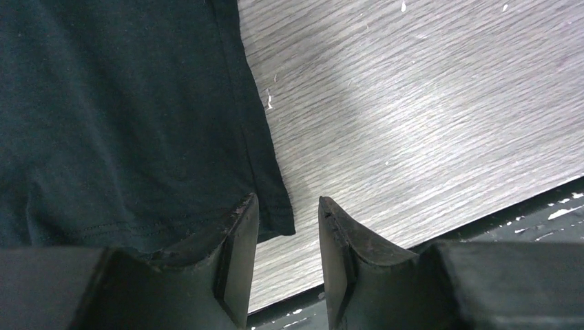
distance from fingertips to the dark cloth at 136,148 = 0.083 m
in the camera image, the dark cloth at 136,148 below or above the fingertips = above
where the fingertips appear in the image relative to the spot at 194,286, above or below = above
